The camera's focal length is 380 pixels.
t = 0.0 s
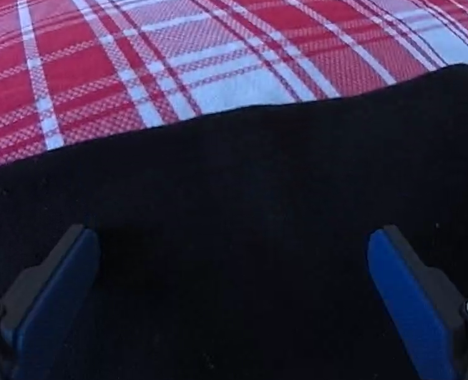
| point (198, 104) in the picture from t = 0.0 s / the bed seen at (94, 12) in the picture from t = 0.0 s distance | 5.0 in. |
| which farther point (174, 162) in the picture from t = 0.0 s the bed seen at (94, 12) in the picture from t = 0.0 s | The bed seen at (94, 12) in the picture from t = 0.0 s. |
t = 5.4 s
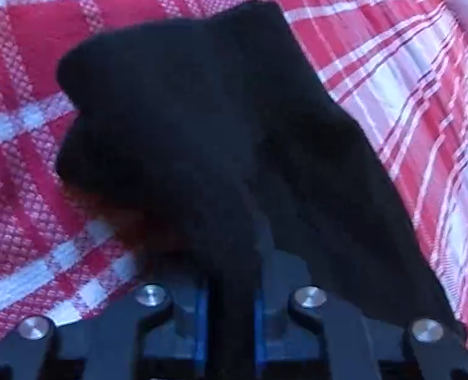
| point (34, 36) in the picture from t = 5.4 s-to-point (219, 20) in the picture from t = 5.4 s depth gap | 1.2 in. |
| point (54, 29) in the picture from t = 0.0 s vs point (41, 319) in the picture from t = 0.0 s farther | Point (54, 29) in the picture from t = 0.0 s. |
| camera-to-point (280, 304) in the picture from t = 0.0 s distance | 4.8 in. |
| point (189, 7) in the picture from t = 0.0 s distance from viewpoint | 9.2 in. |
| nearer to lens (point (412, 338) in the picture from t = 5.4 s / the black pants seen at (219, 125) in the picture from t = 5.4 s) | Point (412, 338) in the picture from t = 5.4 s. |
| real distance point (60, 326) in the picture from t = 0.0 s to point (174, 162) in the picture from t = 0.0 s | 2.9 in. |
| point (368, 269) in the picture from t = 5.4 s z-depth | 6.2 in. |
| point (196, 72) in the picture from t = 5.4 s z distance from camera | 4.4 in. |
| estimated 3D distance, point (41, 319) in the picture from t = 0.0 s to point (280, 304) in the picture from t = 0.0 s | 3.0 in. |
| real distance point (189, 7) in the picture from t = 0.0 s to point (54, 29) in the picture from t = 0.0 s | 3.6 in. |
